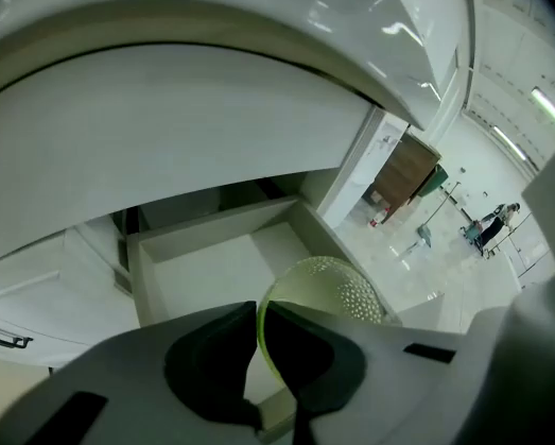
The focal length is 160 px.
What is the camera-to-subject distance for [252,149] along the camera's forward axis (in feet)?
0.368

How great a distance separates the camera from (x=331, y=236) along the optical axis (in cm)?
23.0

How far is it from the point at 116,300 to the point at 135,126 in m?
0.196

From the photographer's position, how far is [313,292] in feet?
0.430

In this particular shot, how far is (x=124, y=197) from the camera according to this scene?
7.3 cm

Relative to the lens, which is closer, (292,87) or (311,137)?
(292,87)

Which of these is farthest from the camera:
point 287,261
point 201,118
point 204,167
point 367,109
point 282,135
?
point 287,261

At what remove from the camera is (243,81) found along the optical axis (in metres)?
0.072

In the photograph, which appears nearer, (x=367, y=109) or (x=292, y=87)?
(x=292, y=87)

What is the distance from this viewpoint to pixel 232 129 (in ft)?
0.300

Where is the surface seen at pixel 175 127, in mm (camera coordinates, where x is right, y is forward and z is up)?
(-54, 69, 52)

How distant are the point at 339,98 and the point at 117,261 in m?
0.270

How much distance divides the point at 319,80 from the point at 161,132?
115 millimetres

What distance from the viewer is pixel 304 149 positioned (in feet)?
0.476

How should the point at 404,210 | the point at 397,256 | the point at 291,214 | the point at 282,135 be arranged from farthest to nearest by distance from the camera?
the point at 404,210, the point at 397,256, the point at 291,214, the point at 282,135

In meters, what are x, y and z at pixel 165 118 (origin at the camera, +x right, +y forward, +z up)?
(-0.057, 0.062, 0.055)

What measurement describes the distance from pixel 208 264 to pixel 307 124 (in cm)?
20.4

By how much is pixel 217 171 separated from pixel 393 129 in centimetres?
80.3

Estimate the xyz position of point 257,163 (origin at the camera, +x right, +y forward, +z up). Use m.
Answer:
(-0.016, 0.125, 0.049)

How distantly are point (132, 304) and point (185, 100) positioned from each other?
235 mm

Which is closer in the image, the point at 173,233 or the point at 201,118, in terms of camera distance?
the point at 201,118

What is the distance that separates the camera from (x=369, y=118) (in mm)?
162

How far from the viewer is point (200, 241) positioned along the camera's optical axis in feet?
0.655
